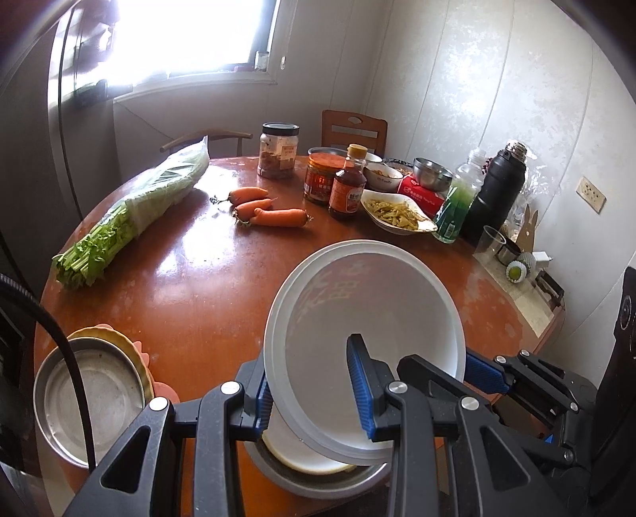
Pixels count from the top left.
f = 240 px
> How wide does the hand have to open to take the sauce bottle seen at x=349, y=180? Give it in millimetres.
~58 mm
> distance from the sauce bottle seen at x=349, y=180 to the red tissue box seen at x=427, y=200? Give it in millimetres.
~243 mm
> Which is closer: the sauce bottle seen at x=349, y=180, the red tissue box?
the sauce bottle
